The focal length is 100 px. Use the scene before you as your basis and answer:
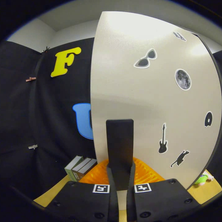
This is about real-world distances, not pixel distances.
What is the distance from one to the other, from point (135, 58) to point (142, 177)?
19.7cm

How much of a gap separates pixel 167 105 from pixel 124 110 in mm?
78

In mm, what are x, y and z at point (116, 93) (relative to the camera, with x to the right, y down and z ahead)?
(8, -31, 147)

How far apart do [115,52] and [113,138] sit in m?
0.153

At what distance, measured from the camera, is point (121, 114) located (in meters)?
0.149

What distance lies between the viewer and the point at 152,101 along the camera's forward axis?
0.500ft

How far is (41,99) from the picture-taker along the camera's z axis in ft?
2.454

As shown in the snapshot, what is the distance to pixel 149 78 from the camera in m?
0.149

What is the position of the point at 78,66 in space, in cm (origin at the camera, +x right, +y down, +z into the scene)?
(-26.7, -40.6, 70.7)

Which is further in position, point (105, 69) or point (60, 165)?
point (60, 165)

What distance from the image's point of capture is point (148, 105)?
153mm

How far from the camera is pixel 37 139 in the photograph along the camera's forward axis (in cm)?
68.1

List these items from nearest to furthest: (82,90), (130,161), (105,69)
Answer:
(130,161) → (105,69) → (82,90)

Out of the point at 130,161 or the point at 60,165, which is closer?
the point at 130,161

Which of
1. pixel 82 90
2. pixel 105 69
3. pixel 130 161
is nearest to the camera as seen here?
pixel 130 161

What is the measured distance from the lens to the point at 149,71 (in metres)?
0.148

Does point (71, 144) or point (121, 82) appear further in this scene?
point (71, 144)

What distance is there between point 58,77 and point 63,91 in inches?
6.43

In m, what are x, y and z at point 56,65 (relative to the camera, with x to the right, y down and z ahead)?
(-0.491, -0.462, 0.720)

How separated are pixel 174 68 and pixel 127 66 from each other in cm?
9.1

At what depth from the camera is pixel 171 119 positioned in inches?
6.12

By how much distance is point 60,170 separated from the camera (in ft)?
2.258

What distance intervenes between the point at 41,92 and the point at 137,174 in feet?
3.204
